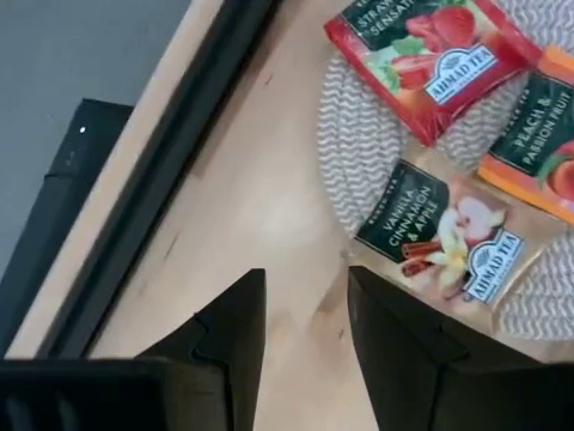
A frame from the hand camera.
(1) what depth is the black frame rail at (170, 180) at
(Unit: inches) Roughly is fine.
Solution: About 8 in
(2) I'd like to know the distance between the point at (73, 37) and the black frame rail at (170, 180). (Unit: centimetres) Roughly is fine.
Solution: About 117 cm
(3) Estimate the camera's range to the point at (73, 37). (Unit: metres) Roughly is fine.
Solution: About 1.10 m
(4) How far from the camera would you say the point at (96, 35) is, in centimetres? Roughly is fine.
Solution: About 108 cm
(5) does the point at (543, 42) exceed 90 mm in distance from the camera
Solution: Yes
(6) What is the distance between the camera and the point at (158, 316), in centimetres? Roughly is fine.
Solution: About 21 cm
